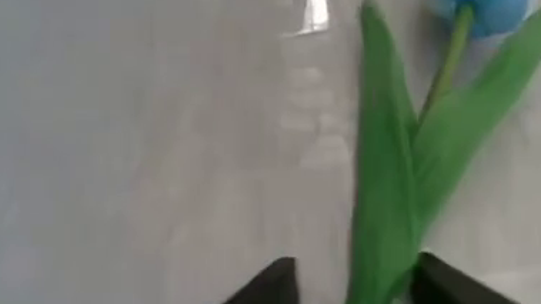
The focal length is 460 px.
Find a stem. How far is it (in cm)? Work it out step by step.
Location: (464, 13)
Opposite edges: (434, 101), (469, 5)
Size in the image = √((469 - 434)² + (101 - 5)²) = 102 px
True size ≈ 2.7 cm
Distance from the camera = focal length × true size / size in the image = 460 × 2.7 / 102 = 12.2 cm
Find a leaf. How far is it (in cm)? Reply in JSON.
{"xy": [467, 113], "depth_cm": 11.6}
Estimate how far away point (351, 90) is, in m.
0.123
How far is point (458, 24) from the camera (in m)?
0.120
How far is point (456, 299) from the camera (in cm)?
8.1
